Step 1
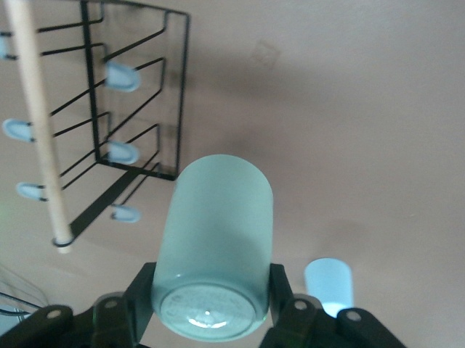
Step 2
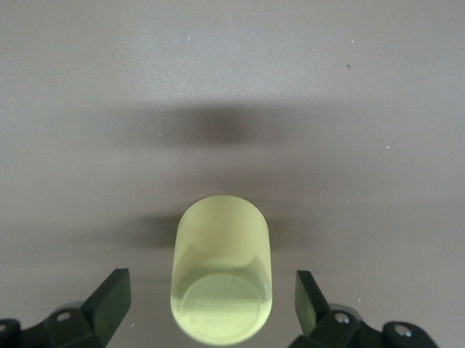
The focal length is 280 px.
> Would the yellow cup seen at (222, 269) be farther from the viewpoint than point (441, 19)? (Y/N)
N.
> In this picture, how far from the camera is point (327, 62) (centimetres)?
20.3
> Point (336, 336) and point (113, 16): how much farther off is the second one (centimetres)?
9.7
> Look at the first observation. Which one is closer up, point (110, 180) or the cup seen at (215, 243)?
cup seen at (215, 243)
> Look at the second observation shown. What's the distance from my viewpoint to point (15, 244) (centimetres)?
23.1
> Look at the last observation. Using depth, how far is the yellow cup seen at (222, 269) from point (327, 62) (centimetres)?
16.1
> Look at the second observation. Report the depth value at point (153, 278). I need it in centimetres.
24.2
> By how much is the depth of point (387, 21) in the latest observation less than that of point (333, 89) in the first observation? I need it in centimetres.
14.0
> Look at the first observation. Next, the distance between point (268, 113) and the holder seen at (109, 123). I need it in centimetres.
23.3
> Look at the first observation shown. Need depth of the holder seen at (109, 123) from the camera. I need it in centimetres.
41.1
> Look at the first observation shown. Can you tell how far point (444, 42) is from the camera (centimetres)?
29.6
